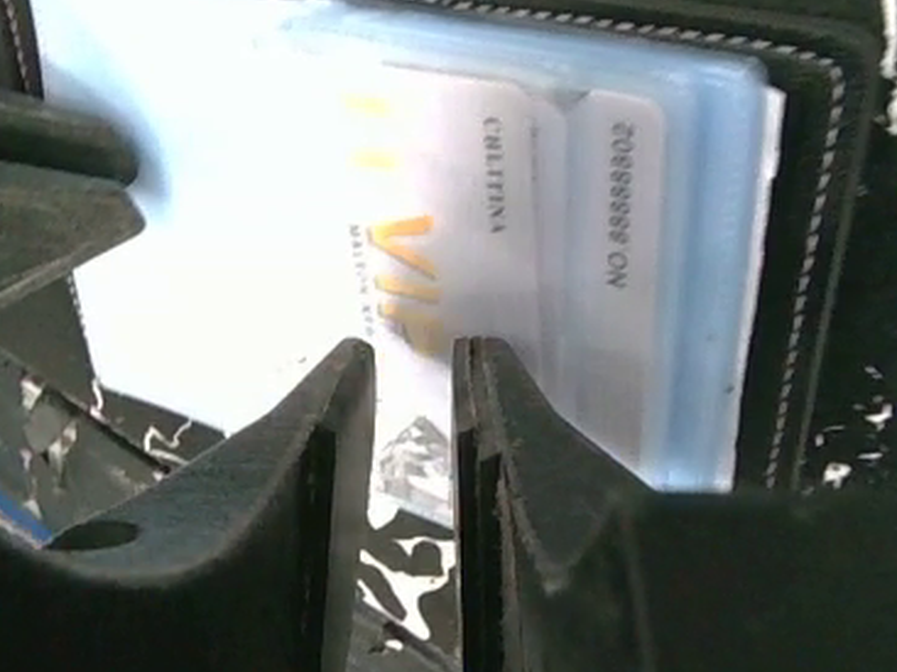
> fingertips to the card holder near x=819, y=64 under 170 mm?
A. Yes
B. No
A.
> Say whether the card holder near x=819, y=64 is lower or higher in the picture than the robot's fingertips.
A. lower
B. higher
B.
